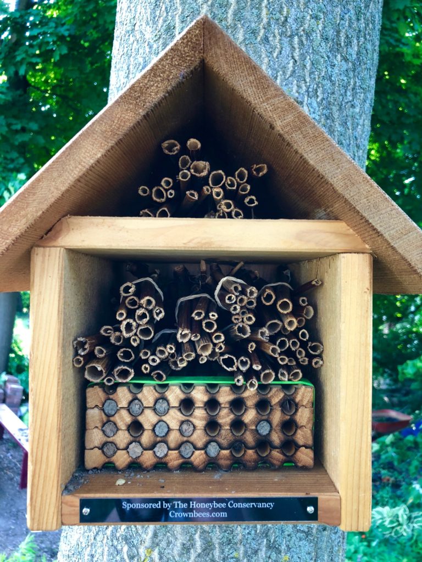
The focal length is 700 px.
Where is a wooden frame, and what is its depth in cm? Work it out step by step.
Pixel: (62, 387)
Edges: (31, 370), (368, 398)
Size in the image = √((368 − 31)² + (398 − 370)²) = 338 px
Physical size ≈ 24.4 cm
Depth = focal length × physical size ÷ size in the image = 700 × 24.4 ÷ 338 = 50.5 cm
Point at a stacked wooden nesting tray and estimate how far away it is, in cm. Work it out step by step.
Pixel: (200, 425)
Edges: (87, 426), (312, 425)
Size in the image = √((312 − 87)² + (426 − 425)²) = 225 px
Physical size ≈ 17.4 cm
Depth = focal length × physical size ÷ size in the image = 700 × 17.4 ÷ 225 = 54.1 cm
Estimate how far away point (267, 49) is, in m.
0.671
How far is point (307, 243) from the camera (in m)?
0.497
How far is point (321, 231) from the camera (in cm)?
50.0
